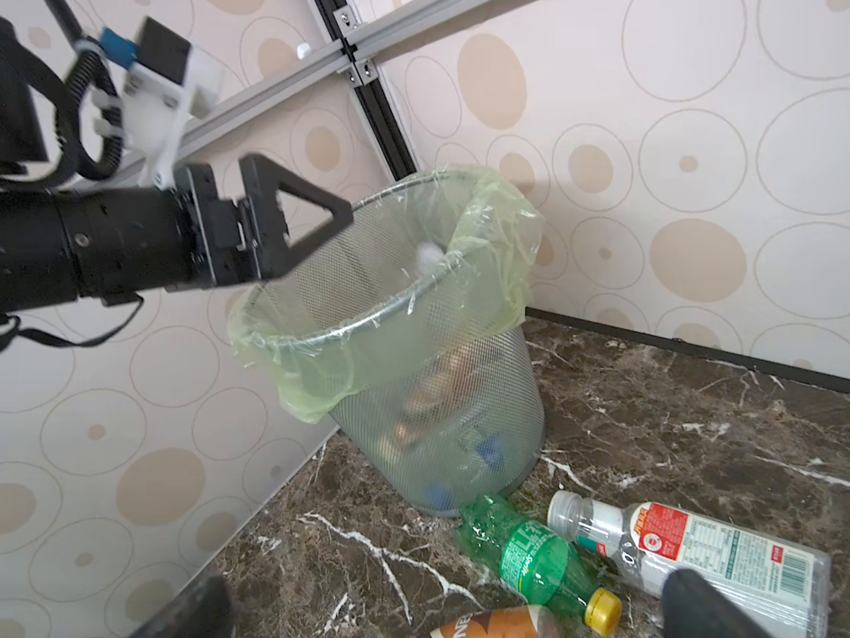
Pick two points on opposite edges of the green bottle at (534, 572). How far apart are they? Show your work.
Physical size: about 5.5 cm
Endpoints: (519, 592), (561, 538)
Size in pixels = sqrt((561 - 519)^2 + (592 - 538)^2) = 68 px
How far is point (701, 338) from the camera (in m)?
0.576
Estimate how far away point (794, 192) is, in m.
0.413
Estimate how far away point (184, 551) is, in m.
0.651
